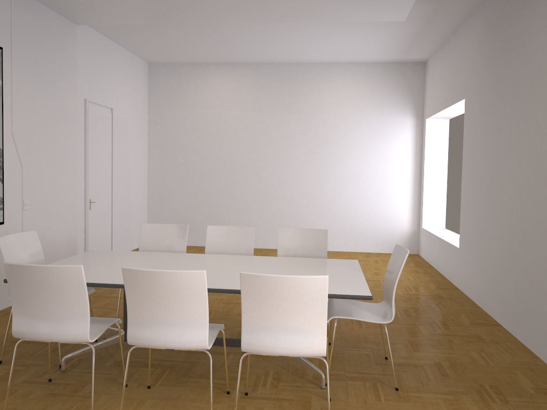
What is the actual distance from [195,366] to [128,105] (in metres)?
5.82

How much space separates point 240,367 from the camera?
2.68 m

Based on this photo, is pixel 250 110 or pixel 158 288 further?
pixel 250 110

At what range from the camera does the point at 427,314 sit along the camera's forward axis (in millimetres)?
4971

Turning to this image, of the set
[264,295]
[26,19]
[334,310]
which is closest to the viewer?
[264,295]

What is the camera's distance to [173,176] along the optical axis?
9152 millimetres

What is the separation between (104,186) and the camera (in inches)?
290

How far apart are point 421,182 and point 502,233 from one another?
3.99m

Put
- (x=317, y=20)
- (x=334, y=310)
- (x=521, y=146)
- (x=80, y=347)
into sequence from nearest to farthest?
1. (x=334, y=310)
2. (x=80, y=347)
3. (x=521, y=146)
4. (x=317, y=20)

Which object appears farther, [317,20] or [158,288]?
[317,20]

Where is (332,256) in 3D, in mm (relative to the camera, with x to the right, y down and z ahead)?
(1038, 1081, 8327)

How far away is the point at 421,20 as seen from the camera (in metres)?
6.25

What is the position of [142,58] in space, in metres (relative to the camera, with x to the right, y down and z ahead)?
(-2.42, -2.51, 8.74)

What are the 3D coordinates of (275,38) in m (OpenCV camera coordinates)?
(0.04, -2.39, 7.21)

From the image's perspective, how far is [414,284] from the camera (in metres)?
6.31

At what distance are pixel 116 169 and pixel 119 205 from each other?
2.00ft

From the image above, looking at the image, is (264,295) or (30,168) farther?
(30,168)

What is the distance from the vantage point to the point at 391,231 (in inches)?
345

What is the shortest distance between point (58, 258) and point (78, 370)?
2786 millimetres

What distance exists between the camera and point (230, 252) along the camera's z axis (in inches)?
180

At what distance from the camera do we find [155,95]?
9.12 meters

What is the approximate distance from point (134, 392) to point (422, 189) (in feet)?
21.8

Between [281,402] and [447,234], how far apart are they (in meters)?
5.34
